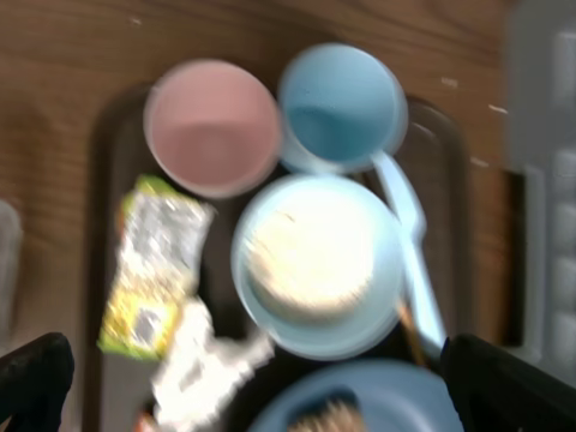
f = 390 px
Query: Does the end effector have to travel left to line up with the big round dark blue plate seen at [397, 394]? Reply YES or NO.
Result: NO.
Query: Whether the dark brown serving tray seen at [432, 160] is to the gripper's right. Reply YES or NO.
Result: YES.
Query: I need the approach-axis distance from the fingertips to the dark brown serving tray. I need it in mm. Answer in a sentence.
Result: I'd say 246 millimeters.
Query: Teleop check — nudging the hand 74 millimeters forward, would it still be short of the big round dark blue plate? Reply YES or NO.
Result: YES.
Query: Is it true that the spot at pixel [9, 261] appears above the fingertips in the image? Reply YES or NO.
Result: YES.
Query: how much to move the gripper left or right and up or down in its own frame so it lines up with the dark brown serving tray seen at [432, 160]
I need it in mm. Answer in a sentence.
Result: Go 145 millimeters right and 30 millimeters down.
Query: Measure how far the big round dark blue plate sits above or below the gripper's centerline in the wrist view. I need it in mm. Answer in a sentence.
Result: That's 176 millimeters down, gripper frame.
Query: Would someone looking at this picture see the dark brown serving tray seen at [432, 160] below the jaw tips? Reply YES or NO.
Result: NO.
